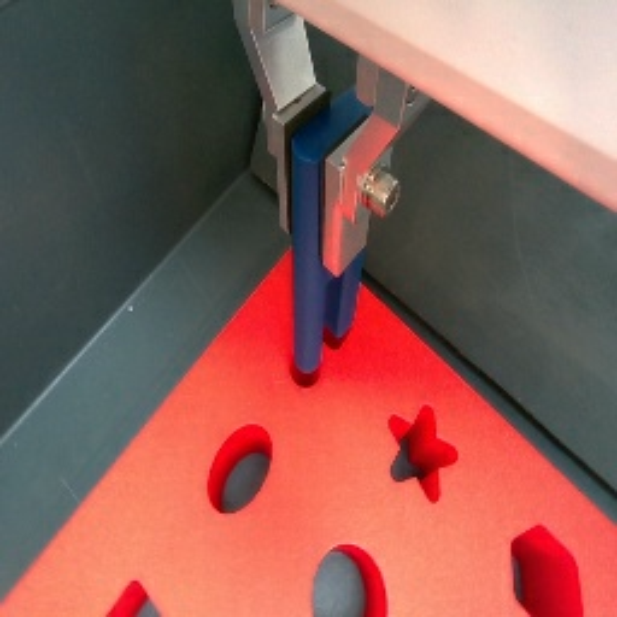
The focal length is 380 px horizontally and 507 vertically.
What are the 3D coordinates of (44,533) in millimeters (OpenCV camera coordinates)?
(-150, 99, 217)

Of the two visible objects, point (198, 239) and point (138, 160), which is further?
point (198, 239)

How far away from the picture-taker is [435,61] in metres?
0.071

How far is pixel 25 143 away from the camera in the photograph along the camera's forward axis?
193 millimetres

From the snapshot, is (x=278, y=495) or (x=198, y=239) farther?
(x=198, y=239)

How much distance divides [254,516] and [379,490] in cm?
6.3

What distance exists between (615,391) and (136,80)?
0.325 metres

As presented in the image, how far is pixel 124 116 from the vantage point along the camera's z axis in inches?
8.98

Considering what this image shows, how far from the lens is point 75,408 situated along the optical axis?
24.4cm

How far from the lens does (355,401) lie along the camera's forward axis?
0.206 metres

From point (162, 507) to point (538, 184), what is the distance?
9.98 inches

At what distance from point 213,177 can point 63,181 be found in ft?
0.366

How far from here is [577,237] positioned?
0.225 meters

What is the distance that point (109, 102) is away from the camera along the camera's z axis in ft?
0.717

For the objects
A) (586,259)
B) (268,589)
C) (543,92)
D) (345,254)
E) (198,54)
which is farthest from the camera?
(198,54)

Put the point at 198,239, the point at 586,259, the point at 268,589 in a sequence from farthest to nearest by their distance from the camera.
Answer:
the point at 198,239 > the point at 586,259 > the point at 268,589

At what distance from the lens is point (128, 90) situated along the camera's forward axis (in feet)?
0.737

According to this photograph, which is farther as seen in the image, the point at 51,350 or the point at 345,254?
the point at 51,350

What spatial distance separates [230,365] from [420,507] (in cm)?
11.4

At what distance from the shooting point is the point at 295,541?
17.9cm

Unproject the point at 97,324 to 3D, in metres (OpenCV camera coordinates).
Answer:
(-0.143, 0.008, 0.262)

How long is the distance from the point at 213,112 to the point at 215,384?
0.525 feet

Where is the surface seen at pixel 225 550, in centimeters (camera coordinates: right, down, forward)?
(-3.6, 8.5, 17.5)
